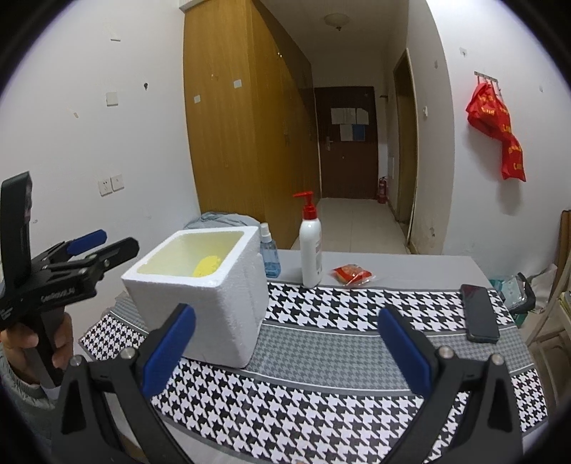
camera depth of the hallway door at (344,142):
345 centimeters.
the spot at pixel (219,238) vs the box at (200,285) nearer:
The box at (200,285).
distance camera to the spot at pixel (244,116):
130 centimeters.
